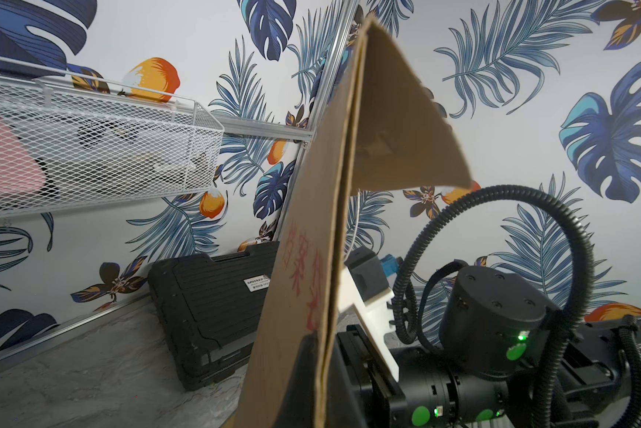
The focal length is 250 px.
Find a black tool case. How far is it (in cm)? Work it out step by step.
Pixel: (209, 308)
Edge pixels: (212, 257), (232, 373)
Size in pixels = sqrt((232 - 212)**2 + (373 - 257)**2) = 118 px
Physical size ~ 25.7 cm
Distance = focal length * physical size / size in pixels = 250 * 25.7 / 118 = 54.4 cm
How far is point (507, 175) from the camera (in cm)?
59.8
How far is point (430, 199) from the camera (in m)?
0.699
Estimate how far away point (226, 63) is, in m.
0.504
